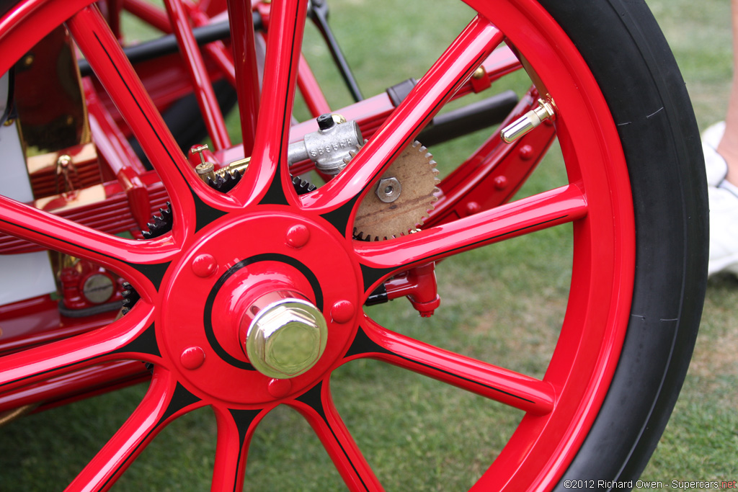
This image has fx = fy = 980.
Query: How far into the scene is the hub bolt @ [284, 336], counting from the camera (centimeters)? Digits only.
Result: 86.3
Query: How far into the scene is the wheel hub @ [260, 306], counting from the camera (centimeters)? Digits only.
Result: 87.5
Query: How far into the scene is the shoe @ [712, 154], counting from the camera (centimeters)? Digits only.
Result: 145.5
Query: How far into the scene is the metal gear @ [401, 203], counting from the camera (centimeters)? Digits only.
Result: 100.1
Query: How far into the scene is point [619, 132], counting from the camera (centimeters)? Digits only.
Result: 93.0
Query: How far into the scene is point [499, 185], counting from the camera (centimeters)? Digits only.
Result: 117.9
